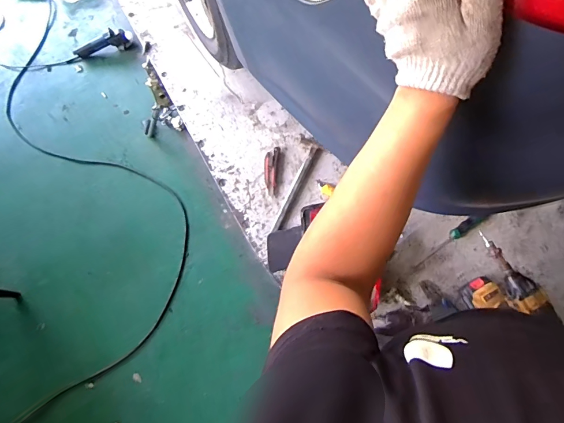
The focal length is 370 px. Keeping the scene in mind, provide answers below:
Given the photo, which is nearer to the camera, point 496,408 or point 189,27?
point 496,408

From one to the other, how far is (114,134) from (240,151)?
3.104ft

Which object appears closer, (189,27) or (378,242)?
(378,242)

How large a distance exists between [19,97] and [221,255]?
137.9cm

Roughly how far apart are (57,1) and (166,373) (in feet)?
6.72

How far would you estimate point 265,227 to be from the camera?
107.0 cm

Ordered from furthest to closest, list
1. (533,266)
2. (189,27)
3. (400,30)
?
(189,27) → (533,266) → (400,30)

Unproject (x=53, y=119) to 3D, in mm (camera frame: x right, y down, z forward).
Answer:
(-1133, -458, 1831)

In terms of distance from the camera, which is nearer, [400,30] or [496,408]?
[496,408]

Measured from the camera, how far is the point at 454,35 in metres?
0.28

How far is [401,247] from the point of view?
1.01 meters

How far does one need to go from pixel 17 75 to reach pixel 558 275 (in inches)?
98.65

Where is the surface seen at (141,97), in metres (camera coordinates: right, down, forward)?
(-0.705, -0.574, 1.836)

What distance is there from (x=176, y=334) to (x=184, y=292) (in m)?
0.17

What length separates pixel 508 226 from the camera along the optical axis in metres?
1.02

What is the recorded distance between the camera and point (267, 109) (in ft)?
3.81

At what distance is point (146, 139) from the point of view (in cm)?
174.6

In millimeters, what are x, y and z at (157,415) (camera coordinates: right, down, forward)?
(-467, 763, 1440)

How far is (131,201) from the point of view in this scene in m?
1.71

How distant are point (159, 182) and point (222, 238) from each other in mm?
419

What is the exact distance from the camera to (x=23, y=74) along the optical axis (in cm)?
194.4

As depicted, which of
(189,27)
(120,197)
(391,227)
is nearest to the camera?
(391,227)

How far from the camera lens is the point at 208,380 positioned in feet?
5.15
